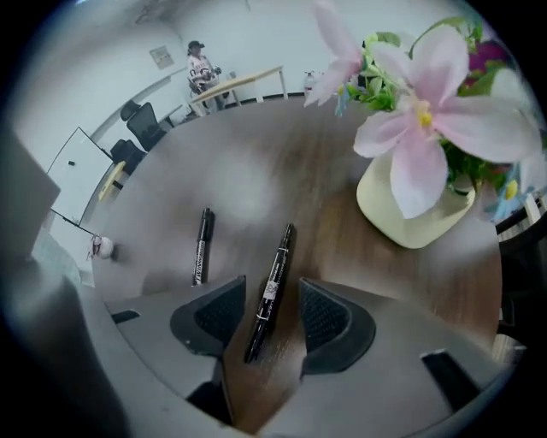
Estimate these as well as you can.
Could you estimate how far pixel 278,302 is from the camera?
10.7 centimetres.
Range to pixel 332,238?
12.2 centimetres.
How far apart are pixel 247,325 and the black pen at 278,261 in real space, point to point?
7.7 centimetres.
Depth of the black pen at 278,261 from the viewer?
12.0 centimetres.
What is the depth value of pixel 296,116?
25.1 centimetres.
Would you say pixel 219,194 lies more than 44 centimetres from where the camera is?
No.
